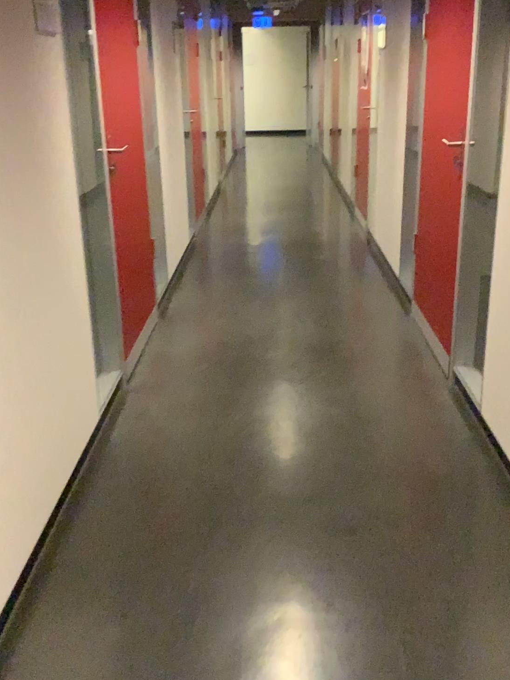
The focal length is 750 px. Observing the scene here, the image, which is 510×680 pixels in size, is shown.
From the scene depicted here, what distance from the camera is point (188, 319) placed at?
4.32m

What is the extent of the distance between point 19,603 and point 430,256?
2.50m

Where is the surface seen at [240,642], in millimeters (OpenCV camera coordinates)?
(-35, 760, 1903)

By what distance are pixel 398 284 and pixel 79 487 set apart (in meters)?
2.55

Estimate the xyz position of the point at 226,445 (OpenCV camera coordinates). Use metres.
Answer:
(-0.11, 0.41, 2.89)

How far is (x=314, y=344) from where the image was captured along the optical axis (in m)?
3.91

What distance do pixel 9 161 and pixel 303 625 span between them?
4.71 ft

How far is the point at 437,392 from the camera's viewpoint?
3.27 meters

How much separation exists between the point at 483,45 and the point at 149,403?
1.99m

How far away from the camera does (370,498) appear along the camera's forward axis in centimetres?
252

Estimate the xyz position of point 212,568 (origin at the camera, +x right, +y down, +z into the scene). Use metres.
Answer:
(-0.12, 0.66, 2.19)

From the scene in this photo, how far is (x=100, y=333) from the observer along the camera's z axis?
3104mm

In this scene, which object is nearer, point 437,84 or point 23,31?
point 23,31

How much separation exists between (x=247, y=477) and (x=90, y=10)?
1879mm

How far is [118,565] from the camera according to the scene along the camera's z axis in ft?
7.28

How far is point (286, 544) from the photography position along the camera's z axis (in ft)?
7.52

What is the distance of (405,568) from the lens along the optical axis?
7.10 ft

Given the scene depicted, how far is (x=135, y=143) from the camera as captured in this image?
143 inches

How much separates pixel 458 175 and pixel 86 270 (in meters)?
1.71
